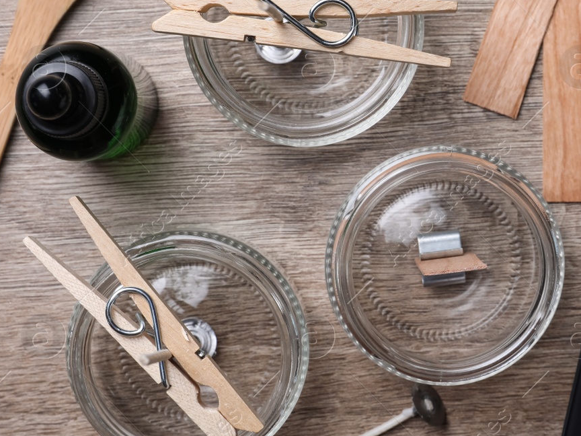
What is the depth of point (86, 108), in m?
0.405
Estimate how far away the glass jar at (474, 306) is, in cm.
42.9
